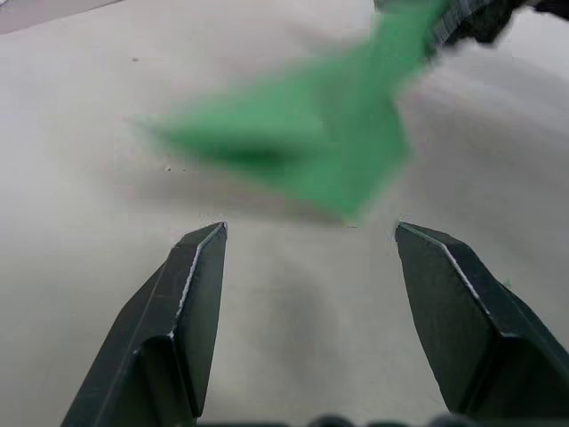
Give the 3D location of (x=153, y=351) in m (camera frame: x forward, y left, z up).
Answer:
(0.057, 0.022, -0.023)

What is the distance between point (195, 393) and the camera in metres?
0.07

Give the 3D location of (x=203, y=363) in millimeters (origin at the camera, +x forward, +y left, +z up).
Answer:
(71, 17, -31)

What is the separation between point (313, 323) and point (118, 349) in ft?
0.29

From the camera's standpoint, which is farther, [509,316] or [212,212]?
[212,212]

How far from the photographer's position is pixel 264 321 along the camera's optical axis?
0.423 feet

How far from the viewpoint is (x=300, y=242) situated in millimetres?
155

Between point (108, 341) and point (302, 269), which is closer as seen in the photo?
point (108, 341)

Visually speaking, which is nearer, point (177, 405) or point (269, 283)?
point (177, 405)

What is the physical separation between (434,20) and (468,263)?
0.448 feet

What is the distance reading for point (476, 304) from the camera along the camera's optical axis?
0.06m

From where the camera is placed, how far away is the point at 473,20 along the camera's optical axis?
0.507 feet

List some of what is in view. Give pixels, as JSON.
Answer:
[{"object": "paper", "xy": [312, 143]}]

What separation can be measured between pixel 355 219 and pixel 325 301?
4.8 centimetres

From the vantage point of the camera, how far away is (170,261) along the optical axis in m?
0.07

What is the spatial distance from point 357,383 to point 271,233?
69 millimetres

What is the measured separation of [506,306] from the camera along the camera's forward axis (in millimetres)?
61

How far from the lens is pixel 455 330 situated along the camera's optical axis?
67 millimetres
